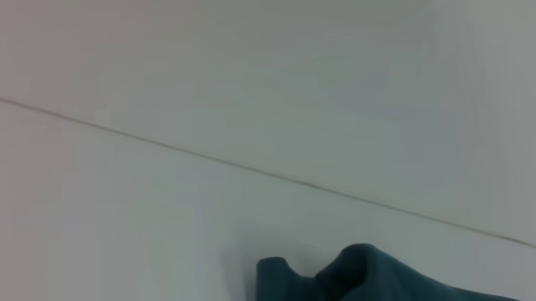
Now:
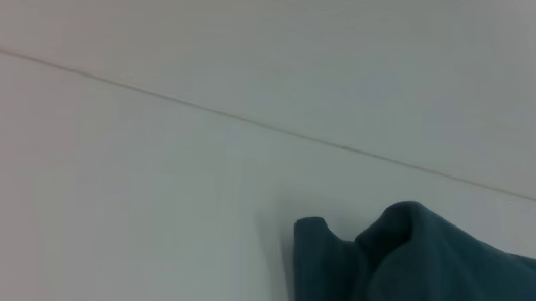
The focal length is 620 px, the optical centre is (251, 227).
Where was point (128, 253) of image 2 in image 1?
[96, 294]
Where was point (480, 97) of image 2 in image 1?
[434, 130]
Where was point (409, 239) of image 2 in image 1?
[364, 280]
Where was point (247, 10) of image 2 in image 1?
[213, 46]
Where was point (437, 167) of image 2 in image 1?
[392, 201]
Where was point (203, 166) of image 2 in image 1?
[170, 205]
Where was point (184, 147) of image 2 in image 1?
[151, 186]
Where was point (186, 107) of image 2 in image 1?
[154, 145]
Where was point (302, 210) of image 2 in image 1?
[265, 247]
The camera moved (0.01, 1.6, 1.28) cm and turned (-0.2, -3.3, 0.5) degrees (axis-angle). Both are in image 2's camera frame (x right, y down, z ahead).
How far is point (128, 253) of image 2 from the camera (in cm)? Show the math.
In image 1: (96, 294)
Lens distortion: small
Without the rotation = (96, 294) rotated by (0.2, 3.3, -0.5) degrees = (134, 292)
Shift in y = 292 - 253 = 39 px
Pixels from centre = 292 - 227 = 65 px
Depth = (focal length × move down - pixels from centre × move ahead) / shift = (620 × 1.6 - 65 × 1.28) / 39 = (992 - 83.2) / 39 = 908.8 / 39 = 23.3 cm
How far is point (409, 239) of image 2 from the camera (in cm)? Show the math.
In image 1: (364, 280)
Lens distortion: small
Without the rotation = (364, 280) rotated by (0.2, 3.3, -0.5) degrees = (402, 277)
Shift in y = 277 - 239 = 38 px
Pixels from centre = 277 - 227 = 50 px
Depth = (focal length × move down - pixels from centre × move ahead) / shift = (620 × 1.6 - 50 × 1.28) / 38 = (992 - 64) / 38 = 928 / 38 = 24.4 cm
